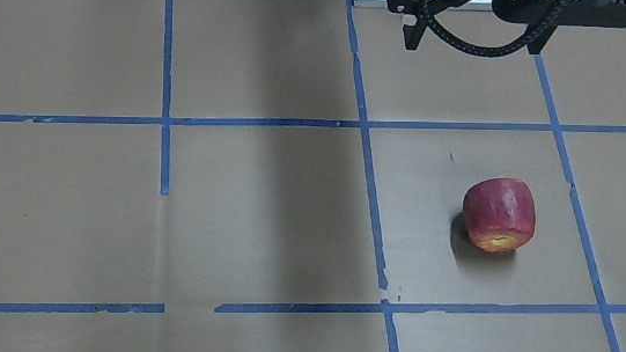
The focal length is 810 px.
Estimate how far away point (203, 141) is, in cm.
95.5
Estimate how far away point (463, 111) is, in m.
0.998
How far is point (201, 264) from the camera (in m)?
0.880
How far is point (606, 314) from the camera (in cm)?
87.0
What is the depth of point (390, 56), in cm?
103.7
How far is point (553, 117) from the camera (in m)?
0.995
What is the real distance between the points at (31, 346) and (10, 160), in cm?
22.8
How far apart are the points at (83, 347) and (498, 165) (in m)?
0.525
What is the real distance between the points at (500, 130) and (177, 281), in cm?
44.3
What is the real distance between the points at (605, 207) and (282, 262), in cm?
38.8
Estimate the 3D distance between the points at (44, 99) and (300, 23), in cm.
34.3
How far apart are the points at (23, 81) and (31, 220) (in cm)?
19.3
